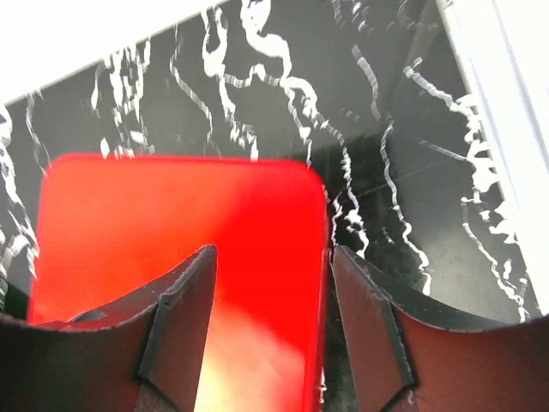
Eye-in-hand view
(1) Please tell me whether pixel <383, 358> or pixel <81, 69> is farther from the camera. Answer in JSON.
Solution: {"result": "pixel <81, 69>"}
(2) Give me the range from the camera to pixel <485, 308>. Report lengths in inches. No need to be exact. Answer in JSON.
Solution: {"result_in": 8}
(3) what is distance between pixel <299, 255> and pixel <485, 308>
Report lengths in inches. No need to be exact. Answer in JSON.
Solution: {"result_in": 5}
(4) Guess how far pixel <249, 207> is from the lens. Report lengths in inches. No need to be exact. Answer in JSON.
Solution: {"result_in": 7}
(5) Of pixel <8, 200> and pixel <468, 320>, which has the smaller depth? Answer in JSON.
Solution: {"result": "pixel <468, 320>"}
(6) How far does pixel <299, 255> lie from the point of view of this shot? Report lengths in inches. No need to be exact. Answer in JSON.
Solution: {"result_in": 7}
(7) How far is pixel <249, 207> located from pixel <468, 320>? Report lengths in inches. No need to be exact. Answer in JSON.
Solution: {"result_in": 5}
